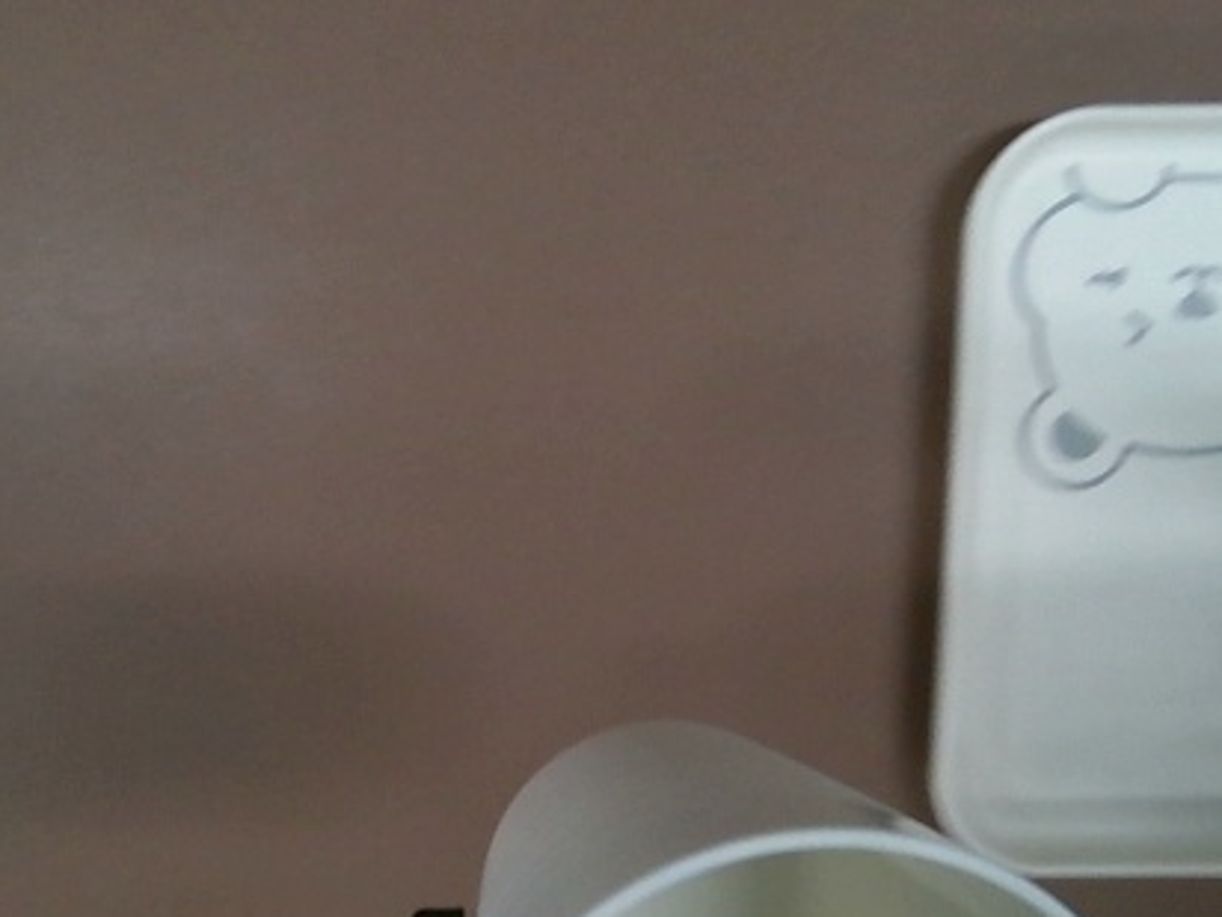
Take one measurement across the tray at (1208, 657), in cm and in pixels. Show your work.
Real size ≈ 22.5 cm
Edge pixels: (1207, 108), (1207, 873)
Apparent size = 873 − 108 = 765 px
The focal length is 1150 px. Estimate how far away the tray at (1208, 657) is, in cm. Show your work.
Distance = focal length × real size / apparent size = 1150 × 22.5 / 765 = 33.8 cm
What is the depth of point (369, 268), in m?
0.331
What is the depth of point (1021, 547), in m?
0.338
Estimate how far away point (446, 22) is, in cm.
31.7
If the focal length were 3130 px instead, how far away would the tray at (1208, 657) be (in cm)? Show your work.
Distance = focal length × real size / apparent size = 3130 × 22.5 / 765 = 92.1 cm
